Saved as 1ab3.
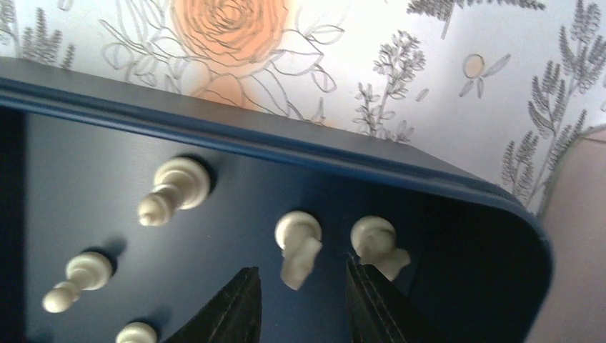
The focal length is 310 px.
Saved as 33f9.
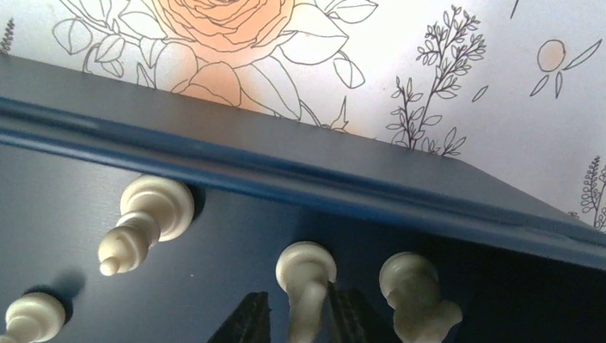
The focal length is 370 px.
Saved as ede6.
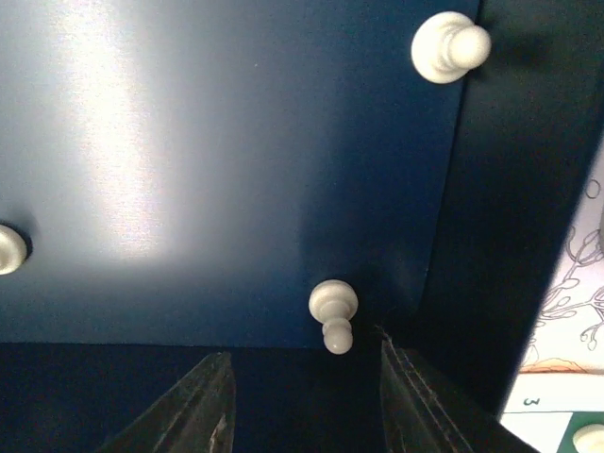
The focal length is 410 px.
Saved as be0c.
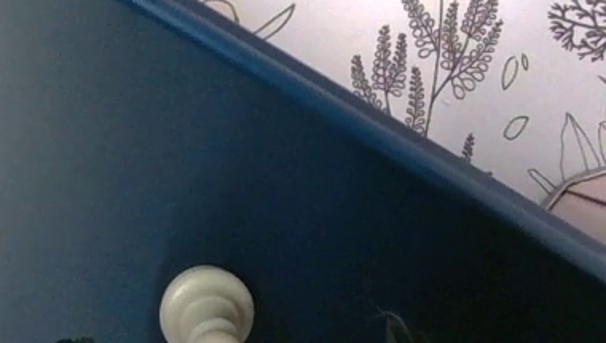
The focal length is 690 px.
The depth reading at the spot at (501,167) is 129mm.
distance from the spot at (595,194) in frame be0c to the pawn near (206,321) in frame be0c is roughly 72mm
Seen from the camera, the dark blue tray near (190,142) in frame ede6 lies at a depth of 112mm.
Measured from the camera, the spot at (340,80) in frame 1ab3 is 112mm away.
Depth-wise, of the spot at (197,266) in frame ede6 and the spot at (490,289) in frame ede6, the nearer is the spot at (490,289) in frame ede6.
